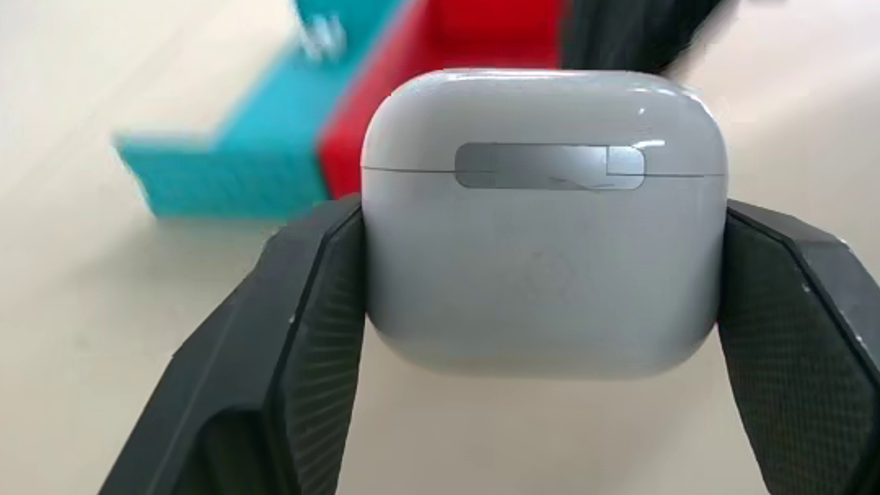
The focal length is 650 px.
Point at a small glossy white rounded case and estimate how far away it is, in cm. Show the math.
Location: (545, 207)
Endpoints: (367, 223), (724, 223)
Size in the image = 724 − 367 = 357 px
True size ≈ 5.1 cm
Distance from the camera = focal length × true size ÷ size in the image = 650 × 5.1 ÷ 357 = 9.3 cm
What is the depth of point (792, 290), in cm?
7.5
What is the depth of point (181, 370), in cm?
6.3
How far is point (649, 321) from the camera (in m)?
0.088
